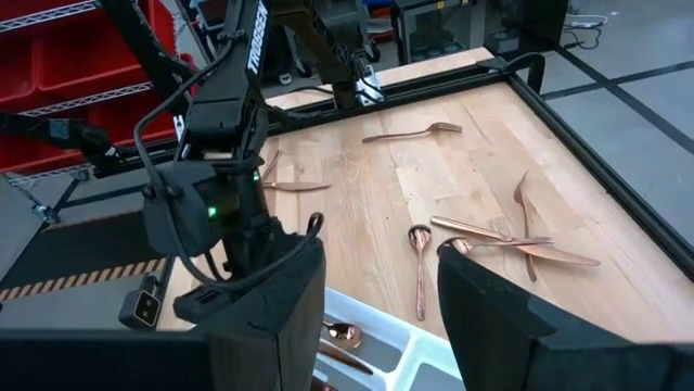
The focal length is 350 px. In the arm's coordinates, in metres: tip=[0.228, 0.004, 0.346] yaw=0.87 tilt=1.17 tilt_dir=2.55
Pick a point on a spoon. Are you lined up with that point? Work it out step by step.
Spoon: at (343, 331)
Going straight down, the gripper lands: below the picture
Error right in the picture ≈ -0.097 m
Error up in the picture ≈ 0.133 m
Picture right, in the arm's axes = (cos(yaw), sin(yaw)) = (cos(0.87), sin(0.87)) = (0.645, 0.764)
Picture up, in the arm's axes = (-sin(yaw), cos(yaw)) = (-0.764, 0.645)
Move = error right × picture right + error up × picture up = -0.097 × (0.645, 0.764) + 0.133 × (-0.764, 0.645) = (-0.164, 0.012) m
Goal = tip + move = (0.228, 0.004) + (-0.164, 0.012) = (0.064, 0.016) m
Length of the move = √((-0.164)² + 0.012²) = 0.164 m
Lined up (within 0.02 m)? 0.164 ≥ 0.02, so no
